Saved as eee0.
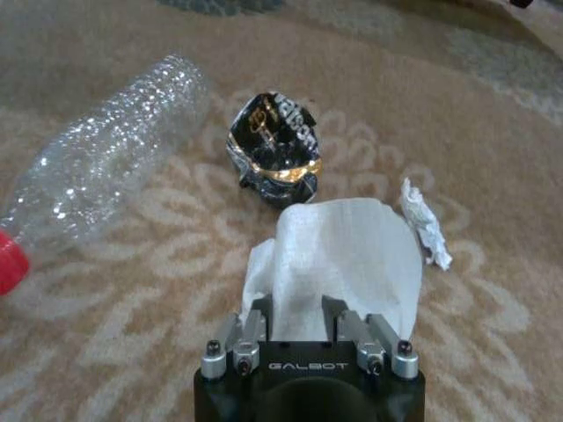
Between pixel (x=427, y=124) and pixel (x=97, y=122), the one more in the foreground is pixel (x=97, y=122).
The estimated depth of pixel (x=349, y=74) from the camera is 48.5 centimeters.
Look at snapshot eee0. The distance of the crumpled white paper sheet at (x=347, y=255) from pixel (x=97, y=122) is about 21.4 centimeters.
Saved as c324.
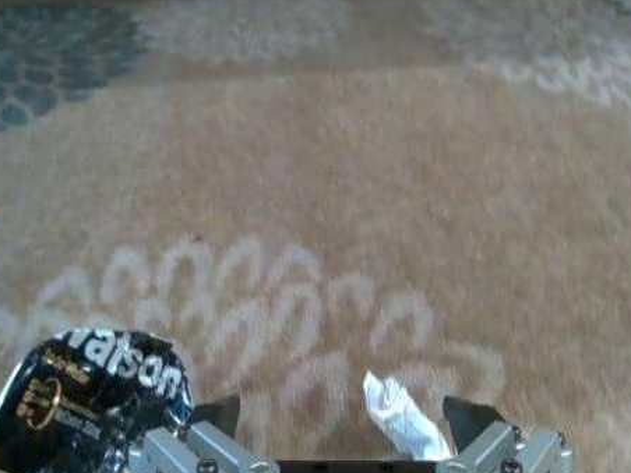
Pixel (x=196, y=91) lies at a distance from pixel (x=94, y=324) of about 28.4 centimeters.
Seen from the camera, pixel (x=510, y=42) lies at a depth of 61.9 centimeters.
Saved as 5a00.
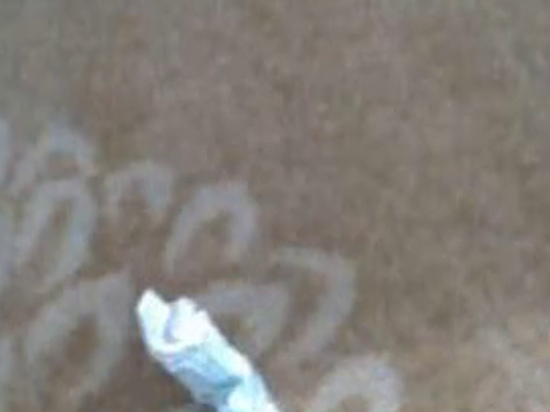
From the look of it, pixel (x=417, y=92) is 37.5 centimeters from the camera.
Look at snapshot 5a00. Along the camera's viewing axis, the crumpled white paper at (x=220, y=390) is 22.8 centimeters out.
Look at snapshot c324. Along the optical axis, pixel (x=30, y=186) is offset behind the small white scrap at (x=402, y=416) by 17.7 centimeters.
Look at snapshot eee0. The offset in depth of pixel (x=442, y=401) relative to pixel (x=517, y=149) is -22.7 centimeters.
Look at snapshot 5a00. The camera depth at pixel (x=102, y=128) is 33.4 centimeters.
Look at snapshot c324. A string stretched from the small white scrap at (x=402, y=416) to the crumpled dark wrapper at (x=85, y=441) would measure 15.4 centimeters.
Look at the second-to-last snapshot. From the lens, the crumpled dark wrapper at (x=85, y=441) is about 21.0 centimeters away.
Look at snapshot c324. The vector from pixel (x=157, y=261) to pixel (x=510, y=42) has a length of 52.1 centimeters.
